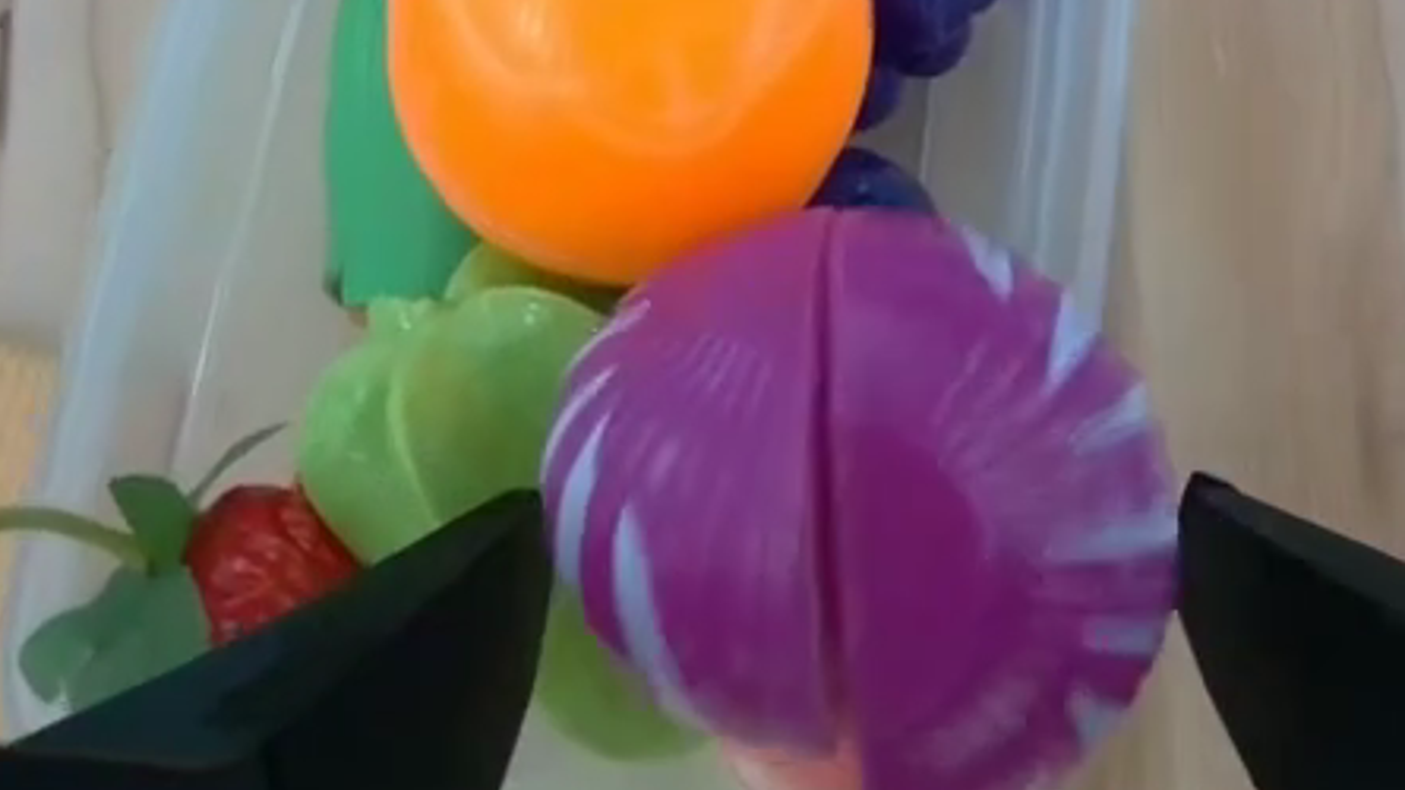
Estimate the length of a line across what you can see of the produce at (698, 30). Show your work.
Real span ≈ 4.7 cm
Endpoints: (389, 30), (872, 30)
Span in the image = 872 - 389 = 483 px
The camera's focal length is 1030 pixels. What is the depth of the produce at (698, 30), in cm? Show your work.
Depth = focal length · real span / span in the image = 1030 · 4.7 / 483 = 10.0 cm
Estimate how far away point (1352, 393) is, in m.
0.161
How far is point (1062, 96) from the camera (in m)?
0.174
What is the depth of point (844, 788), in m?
0.080
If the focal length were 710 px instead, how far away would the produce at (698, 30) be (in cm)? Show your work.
Depth = focal length · real span / span in the image = 710 · 4.7 / 483 = 6.9 cm
